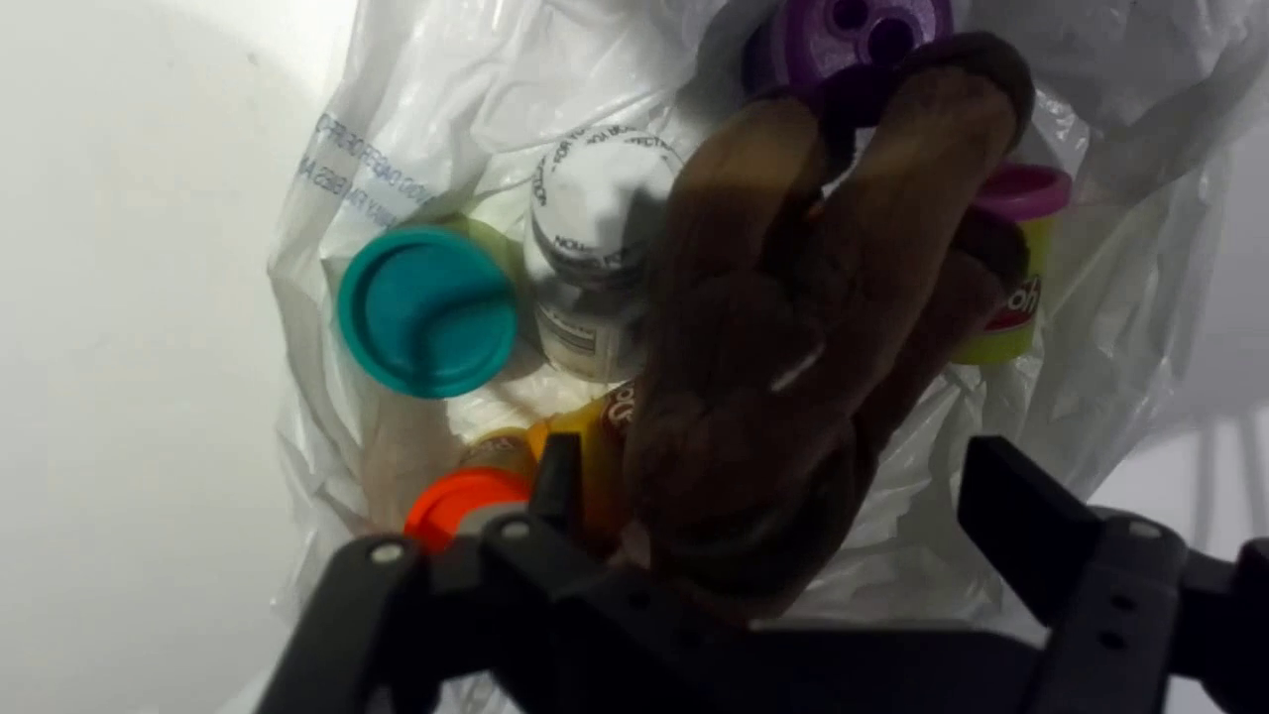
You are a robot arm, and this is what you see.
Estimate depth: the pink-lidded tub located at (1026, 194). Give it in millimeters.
The depth is 209 mm.

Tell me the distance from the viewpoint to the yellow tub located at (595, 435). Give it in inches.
Roughly 10 in.

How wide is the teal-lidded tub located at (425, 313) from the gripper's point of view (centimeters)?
It measures about 5 cm.

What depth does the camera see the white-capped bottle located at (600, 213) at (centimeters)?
Estimated at 20 cm.

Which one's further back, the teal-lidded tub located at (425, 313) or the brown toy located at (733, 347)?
The teal-lidded tub is further away.

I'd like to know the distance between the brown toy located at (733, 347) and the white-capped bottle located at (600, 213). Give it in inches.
approx 3 in

